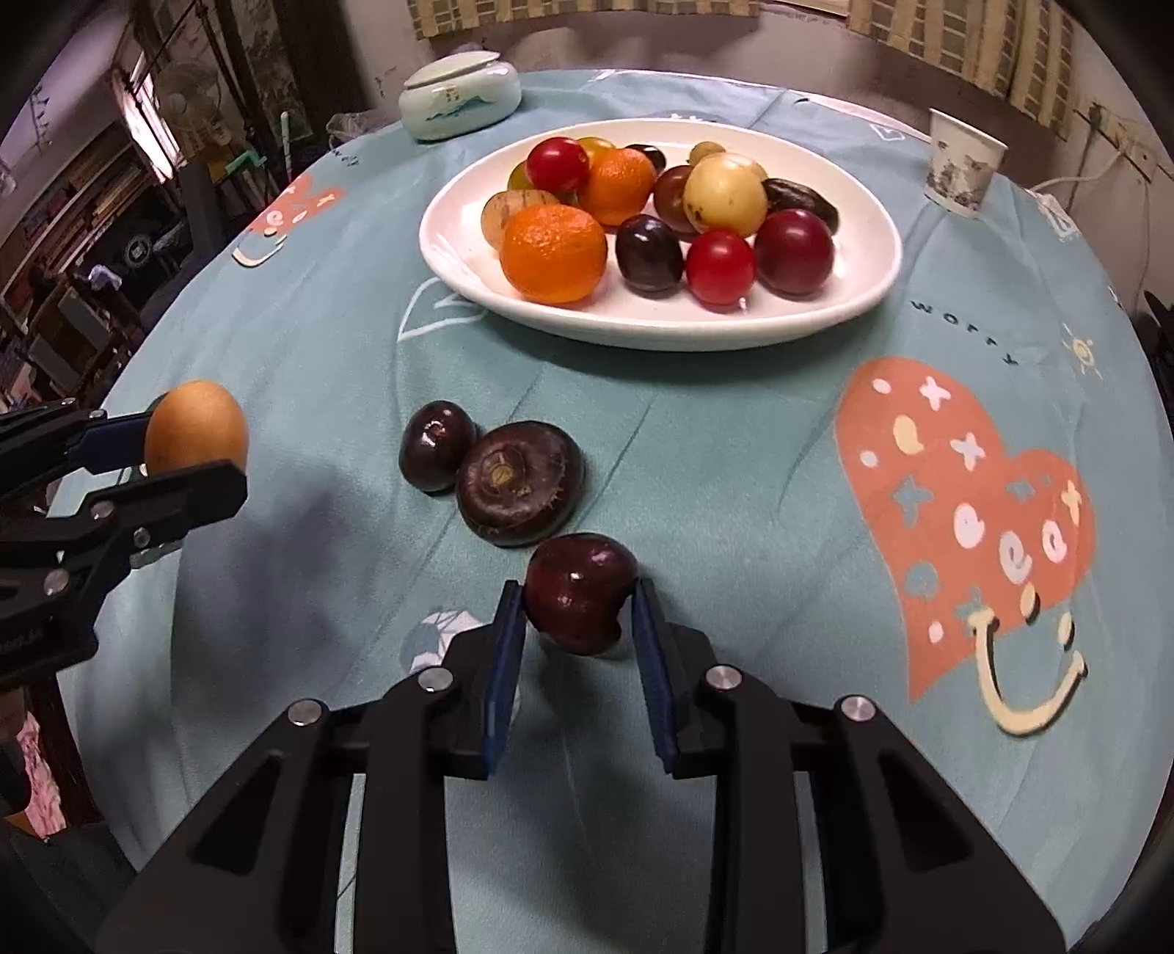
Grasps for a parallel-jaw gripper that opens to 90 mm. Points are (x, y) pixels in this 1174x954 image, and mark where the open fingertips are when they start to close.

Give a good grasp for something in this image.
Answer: [[388, 479], [603, 500]]

